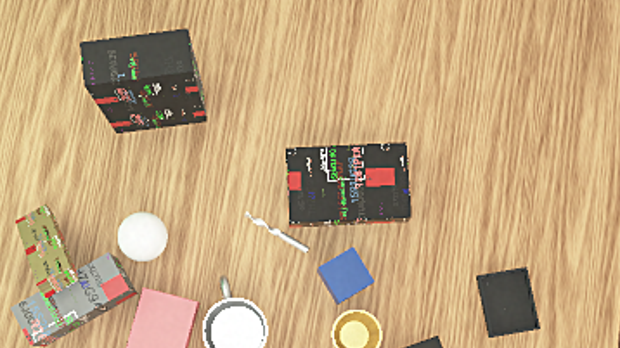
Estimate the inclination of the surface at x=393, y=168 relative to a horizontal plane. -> Around 0 degrees
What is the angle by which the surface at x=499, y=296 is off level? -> Around 0 degrees
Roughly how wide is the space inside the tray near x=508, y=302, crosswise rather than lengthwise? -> Around 5 cm
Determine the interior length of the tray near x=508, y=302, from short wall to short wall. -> Around 7 cm
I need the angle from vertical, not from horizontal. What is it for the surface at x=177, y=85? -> Around 0 degrees
